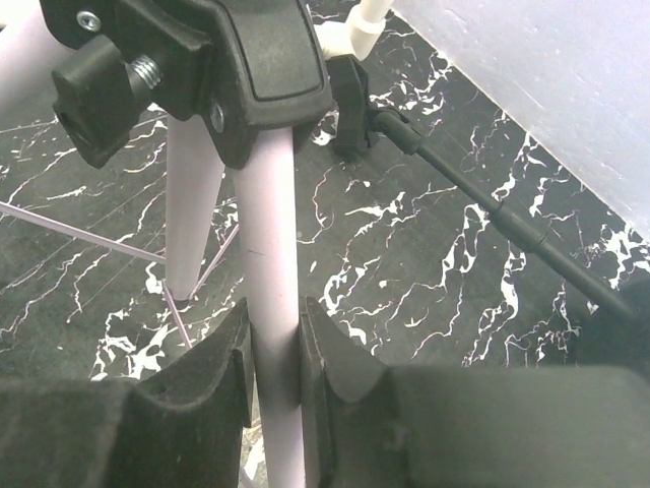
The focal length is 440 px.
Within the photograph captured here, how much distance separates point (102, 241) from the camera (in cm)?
29.6

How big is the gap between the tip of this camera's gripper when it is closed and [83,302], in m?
0.19

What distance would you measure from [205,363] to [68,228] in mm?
261

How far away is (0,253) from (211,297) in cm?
14.3

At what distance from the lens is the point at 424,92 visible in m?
0.46

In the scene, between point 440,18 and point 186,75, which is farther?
point 440,18

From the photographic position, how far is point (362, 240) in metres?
0.37

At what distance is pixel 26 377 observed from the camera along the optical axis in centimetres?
25.3

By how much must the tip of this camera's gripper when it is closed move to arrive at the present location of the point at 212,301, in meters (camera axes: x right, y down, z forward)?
(-0.059, 0.022, 0.162)

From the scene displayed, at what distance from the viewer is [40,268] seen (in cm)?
27.7

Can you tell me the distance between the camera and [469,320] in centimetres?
37.8

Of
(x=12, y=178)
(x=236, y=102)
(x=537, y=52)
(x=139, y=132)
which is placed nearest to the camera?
(x=236, y=102)

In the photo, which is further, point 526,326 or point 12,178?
point 526,326

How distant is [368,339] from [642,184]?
0.33 meters

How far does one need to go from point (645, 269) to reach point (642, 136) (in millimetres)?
134

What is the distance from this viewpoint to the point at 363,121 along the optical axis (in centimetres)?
37.7

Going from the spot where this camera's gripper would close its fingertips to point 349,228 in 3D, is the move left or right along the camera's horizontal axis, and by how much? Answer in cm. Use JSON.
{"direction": "right", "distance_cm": 4.2}

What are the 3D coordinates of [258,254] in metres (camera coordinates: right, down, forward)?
(-0.016, 0.003, 0.106)

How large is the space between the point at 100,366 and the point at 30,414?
0.28 m

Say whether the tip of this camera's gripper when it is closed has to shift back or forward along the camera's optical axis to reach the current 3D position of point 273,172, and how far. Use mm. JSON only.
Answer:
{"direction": "back", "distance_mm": 51}

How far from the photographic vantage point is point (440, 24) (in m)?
0.47

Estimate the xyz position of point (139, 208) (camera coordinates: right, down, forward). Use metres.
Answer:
(-0.138, -0.026, 0.315)

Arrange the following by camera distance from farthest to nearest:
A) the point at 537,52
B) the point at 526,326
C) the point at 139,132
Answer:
1. the point at 537,52
2. the point at 526,326
3. the point at 139,132

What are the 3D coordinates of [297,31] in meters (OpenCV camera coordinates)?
(-0.006, -0.043, 0.089)

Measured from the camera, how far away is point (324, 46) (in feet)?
1.33

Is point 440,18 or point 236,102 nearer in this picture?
point 236,102

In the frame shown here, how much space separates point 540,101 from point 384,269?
9.94 inches
